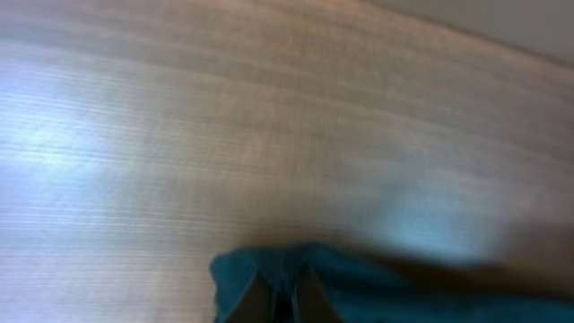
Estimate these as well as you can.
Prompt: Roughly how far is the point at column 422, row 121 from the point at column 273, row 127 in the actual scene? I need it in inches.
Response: 5.6

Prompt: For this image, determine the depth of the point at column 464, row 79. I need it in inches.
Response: 11.1

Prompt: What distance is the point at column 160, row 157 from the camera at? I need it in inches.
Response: 8.5

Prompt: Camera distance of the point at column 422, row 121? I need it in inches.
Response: 10.6

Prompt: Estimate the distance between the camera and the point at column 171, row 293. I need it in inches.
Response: 8.4

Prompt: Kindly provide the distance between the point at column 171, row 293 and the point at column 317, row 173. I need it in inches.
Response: 5.7

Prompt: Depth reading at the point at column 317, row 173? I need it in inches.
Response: 9.6

